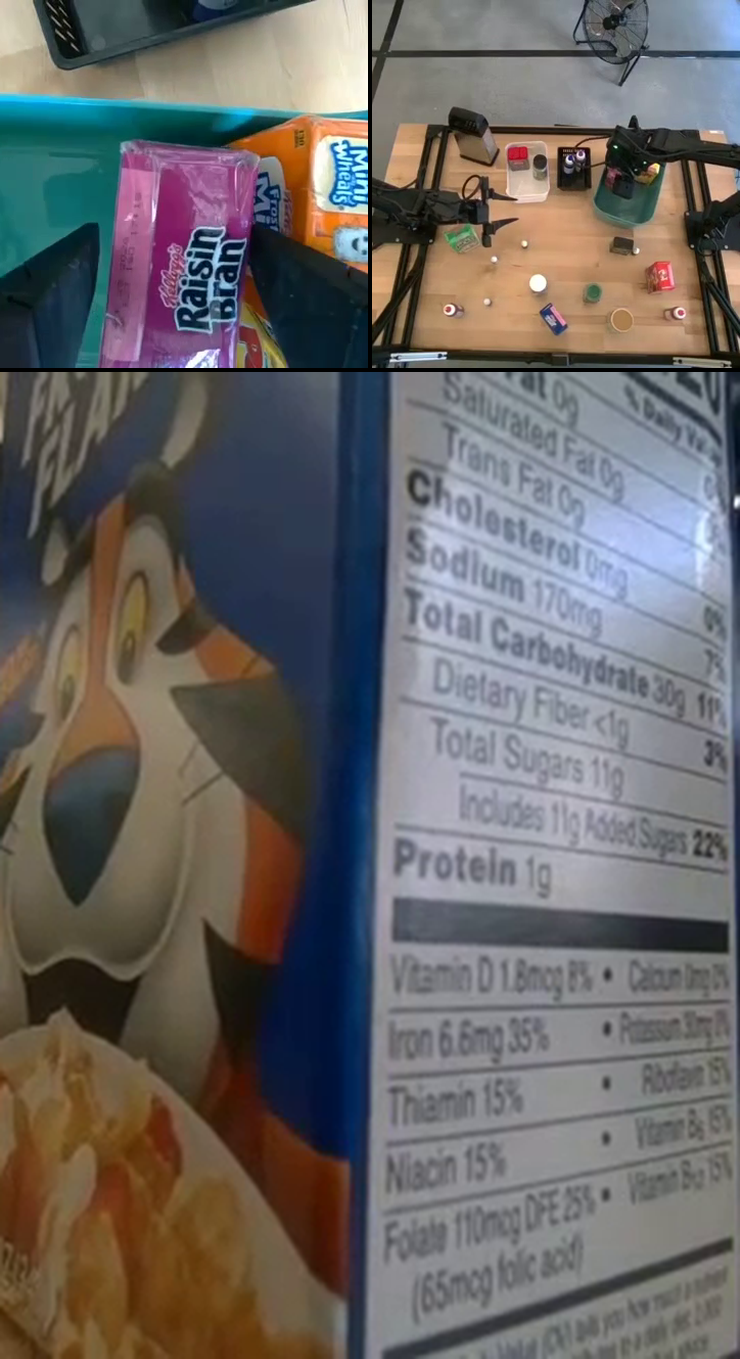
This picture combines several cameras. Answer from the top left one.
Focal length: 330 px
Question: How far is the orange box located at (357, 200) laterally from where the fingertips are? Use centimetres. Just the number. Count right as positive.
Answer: +5.0

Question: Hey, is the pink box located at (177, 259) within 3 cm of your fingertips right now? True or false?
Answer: True.

